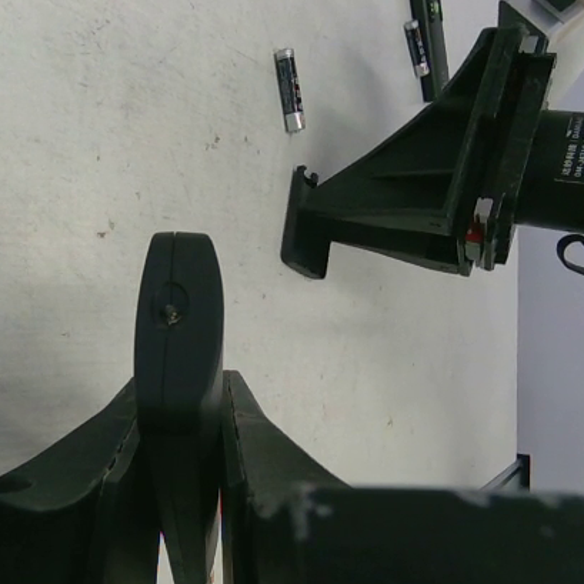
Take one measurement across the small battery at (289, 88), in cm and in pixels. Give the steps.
Physical size ≈ 4.3 cm
Edges: (283, 49), (296, 132)
Apparent size = √((296 − 283)² + (132 − 49)²) = 84 px
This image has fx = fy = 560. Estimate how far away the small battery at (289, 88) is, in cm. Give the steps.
Depth = focal length × physical size ÷ apparent size = 560 × 4.3 ÷ 84 = 28.7 cm
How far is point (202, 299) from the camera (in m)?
0.087
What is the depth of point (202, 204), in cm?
25.6
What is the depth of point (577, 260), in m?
0.721
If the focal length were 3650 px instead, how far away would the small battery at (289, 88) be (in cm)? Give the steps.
Depth = focal length × physical size ÷ apparent size = 3650 × 4.3 ÷ 84 = 186.8 cm
